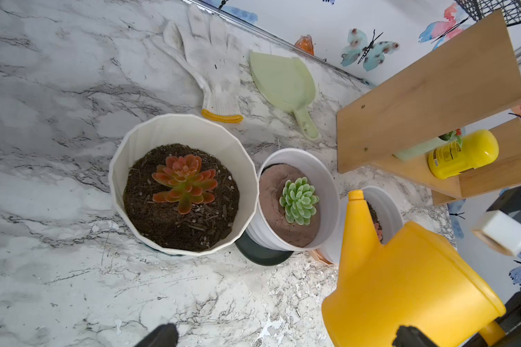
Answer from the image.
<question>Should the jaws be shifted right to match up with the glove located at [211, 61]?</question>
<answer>no</answer>
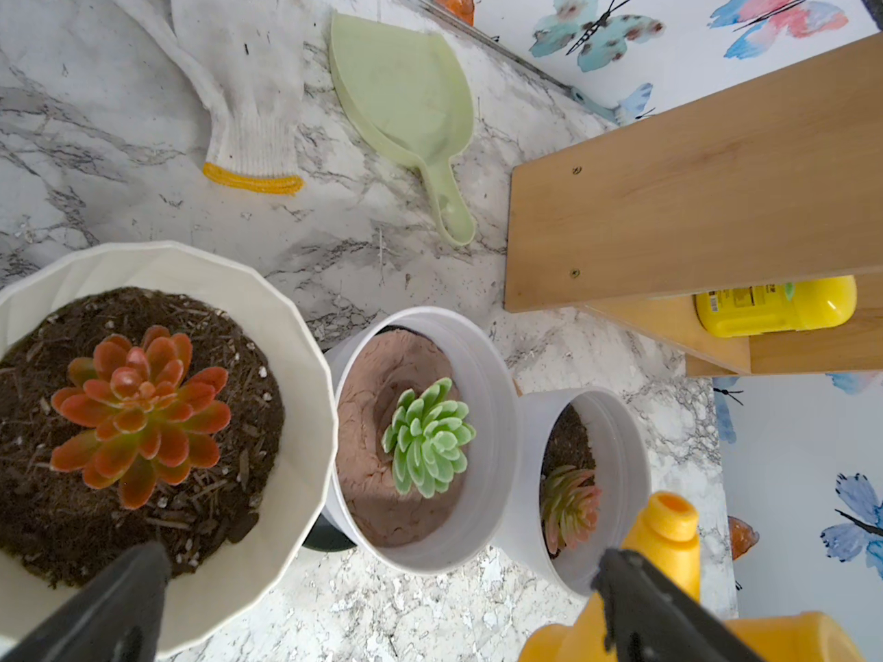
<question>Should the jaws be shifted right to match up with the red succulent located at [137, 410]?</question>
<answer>no</answer>
